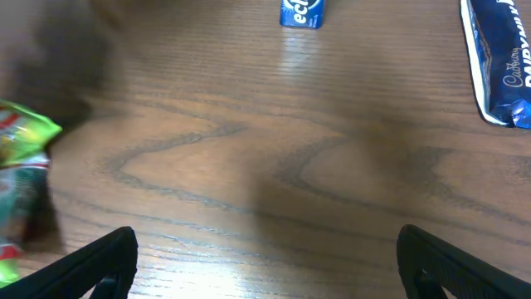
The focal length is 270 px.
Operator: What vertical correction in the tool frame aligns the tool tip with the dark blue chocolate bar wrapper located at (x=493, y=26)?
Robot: Nudge it 7.1 cm up.
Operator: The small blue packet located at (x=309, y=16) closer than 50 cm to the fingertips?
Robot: Yes.
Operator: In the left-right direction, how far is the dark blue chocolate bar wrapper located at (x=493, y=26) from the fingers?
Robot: 18.3 cm to the right.
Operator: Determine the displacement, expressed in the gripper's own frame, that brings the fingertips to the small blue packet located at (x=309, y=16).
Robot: Move 3.9 cm to the right, 7.9 cm up and 18.8 cm forward.
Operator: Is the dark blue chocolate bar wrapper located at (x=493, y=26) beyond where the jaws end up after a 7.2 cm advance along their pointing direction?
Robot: Yes.
